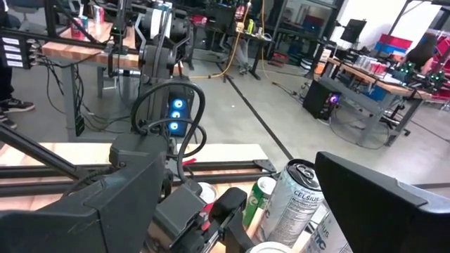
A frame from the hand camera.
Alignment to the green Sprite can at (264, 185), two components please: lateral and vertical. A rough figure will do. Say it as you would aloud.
right: eight centimetres, down: twenty-five centimetres
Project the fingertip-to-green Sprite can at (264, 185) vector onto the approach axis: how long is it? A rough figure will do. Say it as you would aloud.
thirty-three centimetres
